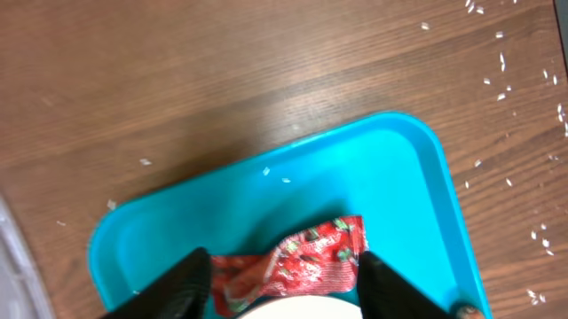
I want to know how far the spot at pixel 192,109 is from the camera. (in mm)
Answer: The spot at pixel 192,109 appears at a camera distance of 239 mm.
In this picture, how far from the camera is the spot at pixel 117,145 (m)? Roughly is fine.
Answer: The z-distance from the camera to the spot at pixel 117,145 is 0.24 m.
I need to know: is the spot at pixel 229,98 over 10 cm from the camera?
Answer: Yes.
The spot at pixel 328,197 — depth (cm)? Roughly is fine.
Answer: The range from the camera to the spot at pixel 328,197 is 25 cm.
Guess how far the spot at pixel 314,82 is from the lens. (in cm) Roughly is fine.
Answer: In camera coordinates, the spot at pixel 314,82 has a depth of 24 cm.
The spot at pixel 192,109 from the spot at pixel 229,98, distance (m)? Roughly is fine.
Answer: The segment joining the spot at pixel 192,109 and the spot at pixel 229,98 has a length of 0.03 m.
